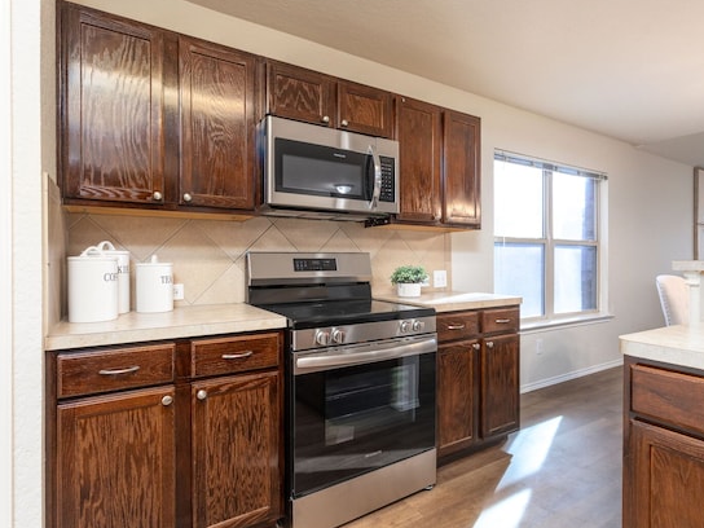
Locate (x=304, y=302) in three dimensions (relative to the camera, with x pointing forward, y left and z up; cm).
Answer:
(232, 27, -22)

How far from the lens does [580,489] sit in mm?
2026

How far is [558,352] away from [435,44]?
2990 millimetres

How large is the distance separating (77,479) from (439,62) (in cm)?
295

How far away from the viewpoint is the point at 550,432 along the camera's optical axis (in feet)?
8.88

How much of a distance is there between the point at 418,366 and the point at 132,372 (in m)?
1.29

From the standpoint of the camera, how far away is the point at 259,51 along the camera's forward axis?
7.70 feet

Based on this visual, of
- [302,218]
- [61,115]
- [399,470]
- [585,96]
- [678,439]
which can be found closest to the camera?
[678,439]

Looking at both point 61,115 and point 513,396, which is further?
point 513,396

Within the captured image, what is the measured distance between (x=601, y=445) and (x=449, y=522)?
1.36 meters

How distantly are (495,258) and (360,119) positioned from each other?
185 cm

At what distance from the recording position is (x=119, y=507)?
4.71 ft

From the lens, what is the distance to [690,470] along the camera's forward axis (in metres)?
1.02

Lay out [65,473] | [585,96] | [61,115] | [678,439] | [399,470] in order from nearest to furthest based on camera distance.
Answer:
1. [678,439]
2. [65,473]
3. [61,115]
4. [399,470]
5. [585,96]

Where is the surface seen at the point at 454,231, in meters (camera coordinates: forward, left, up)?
(2.90, -0.77, 0.24)

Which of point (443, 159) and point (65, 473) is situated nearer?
point (65, 473)

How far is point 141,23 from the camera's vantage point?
5.71ft

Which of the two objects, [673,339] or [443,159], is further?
[443,159]

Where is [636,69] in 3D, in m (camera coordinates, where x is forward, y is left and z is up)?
(2.77, -2.05, 1.41)

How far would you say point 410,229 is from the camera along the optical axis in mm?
2831

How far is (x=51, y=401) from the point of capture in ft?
4.36

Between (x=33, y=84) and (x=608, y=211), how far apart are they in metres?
4.83

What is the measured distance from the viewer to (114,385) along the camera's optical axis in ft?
4.67
